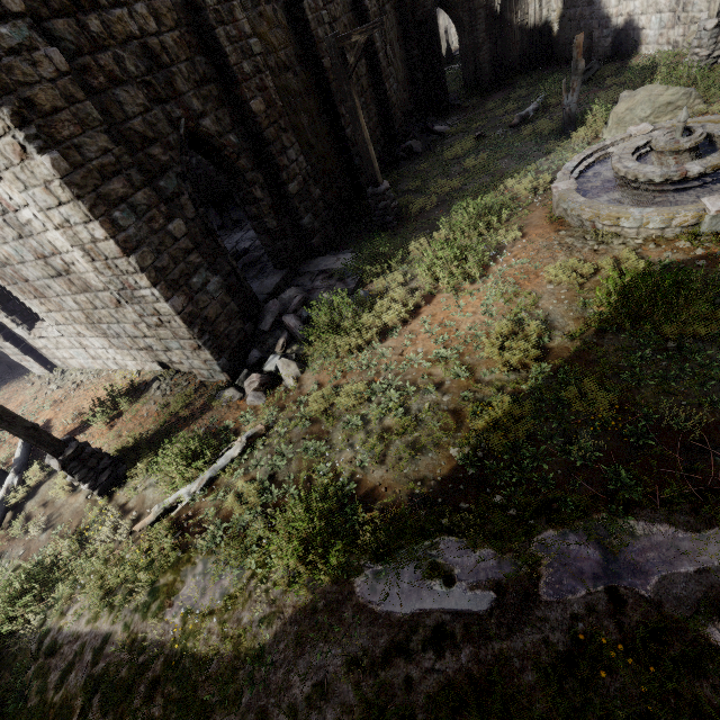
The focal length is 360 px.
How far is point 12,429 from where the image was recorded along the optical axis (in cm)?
611

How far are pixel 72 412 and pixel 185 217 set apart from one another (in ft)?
22.4

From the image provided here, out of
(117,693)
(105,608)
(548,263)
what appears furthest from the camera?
(548,263)

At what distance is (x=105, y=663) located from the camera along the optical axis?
495 centimetres

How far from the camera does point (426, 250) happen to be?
932 cm

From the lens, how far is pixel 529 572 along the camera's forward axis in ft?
12.6

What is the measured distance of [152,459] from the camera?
24.5ft

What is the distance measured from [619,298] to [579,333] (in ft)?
2.75

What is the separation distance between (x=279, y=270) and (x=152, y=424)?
5372 millimetres

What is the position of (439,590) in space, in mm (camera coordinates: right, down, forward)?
(892, 2586, 4047)

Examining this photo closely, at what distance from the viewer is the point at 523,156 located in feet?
37.6

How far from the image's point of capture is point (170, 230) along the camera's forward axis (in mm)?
6812

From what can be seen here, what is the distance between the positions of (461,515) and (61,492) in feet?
27.5

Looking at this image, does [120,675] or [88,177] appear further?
[88,177]

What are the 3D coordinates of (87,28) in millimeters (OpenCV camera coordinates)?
(-4485, -5446, 5918)

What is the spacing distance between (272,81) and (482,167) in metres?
6.87

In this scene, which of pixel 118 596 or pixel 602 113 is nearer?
pixel 118 596

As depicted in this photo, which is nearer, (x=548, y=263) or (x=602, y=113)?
(x=548, y=263)

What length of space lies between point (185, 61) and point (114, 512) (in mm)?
9220

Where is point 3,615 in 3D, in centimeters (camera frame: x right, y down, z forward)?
(-572, 411, 579)

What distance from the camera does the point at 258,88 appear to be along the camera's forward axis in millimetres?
8734

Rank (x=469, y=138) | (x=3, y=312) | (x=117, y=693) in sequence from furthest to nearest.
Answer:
(x=469, y=138) → (x=3, y=312) → (x=117, y=693)

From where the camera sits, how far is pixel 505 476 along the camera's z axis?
470 cm
